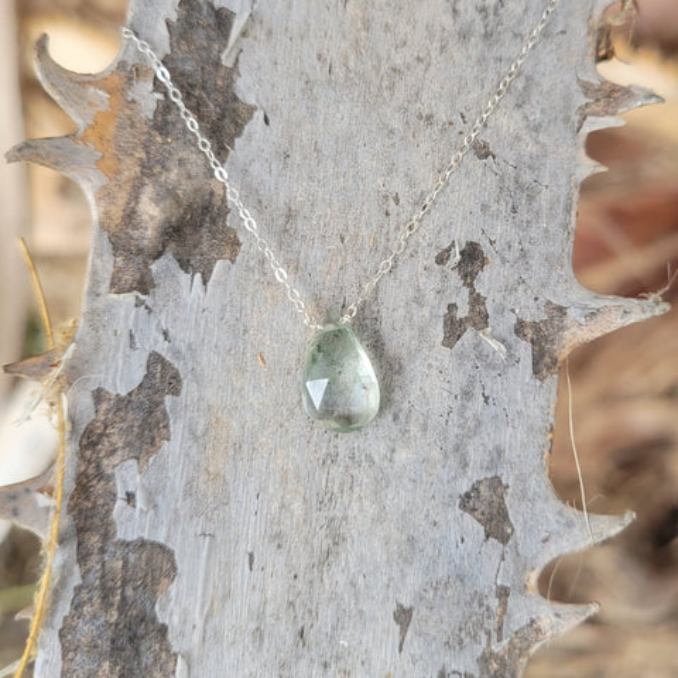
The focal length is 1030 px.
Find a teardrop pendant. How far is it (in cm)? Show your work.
Position in the image: (339, 380)
Edge pixels: (328, 319), (349, 431)
Apparent size = √((349 − 328)² + (431 − 319)²) = 114 px
Actual size ≈ 1.4 cm
Depth = focal length × actual size ÷ apparent size = 1030 × 1.4 ÷ 114 = 12.6 cm
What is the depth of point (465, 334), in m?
0.132
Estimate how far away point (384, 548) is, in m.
0.129
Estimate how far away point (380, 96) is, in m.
0.132
